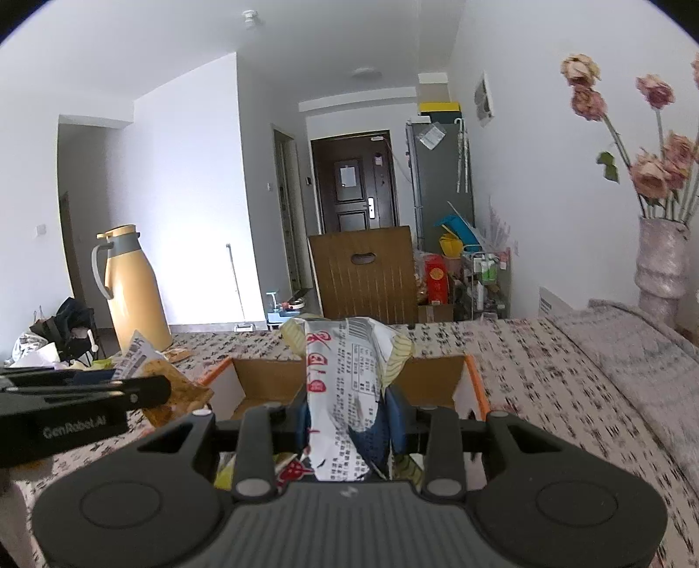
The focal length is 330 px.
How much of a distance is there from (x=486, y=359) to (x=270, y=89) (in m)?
3.805

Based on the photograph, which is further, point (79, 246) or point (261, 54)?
point (79, 246)

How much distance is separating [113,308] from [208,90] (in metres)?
2.775

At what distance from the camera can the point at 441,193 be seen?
280.0 cm

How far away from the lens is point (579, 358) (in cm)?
44.3

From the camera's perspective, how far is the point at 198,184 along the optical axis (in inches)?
102.04

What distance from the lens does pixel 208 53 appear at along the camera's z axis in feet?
6.567

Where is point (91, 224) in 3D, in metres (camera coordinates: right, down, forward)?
(-3.126, -1.100, 2.886)

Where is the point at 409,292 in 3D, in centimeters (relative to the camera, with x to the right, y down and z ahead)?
(22.2, -8.9, 123.2)

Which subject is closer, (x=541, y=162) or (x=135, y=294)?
(x=135, y=294)

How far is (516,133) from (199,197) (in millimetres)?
2605

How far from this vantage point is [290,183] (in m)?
3.869

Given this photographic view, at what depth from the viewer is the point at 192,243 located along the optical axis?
279.4 cm

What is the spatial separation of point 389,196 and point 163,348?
4.340m

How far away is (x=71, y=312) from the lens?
5.748 ft

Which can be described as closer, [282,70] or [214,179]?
[214,179]

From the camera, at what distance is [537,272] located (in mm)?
1437

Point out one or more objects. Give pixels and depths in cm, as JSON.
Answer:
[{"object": "box", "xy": [430, 376], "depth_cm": 39.1}]
